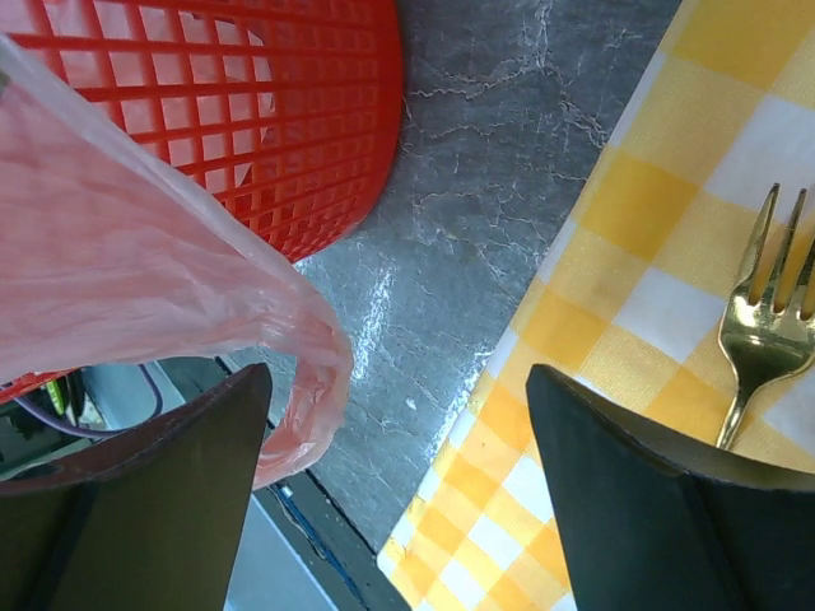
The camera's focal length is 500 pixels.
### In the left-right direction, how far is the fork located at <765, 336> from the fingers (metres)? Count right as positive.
+0.103

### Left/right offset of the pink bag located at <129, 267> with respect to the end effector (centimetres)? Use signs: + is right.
-6.5

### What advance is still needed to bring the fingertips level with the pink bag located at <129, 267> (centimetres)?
0.5

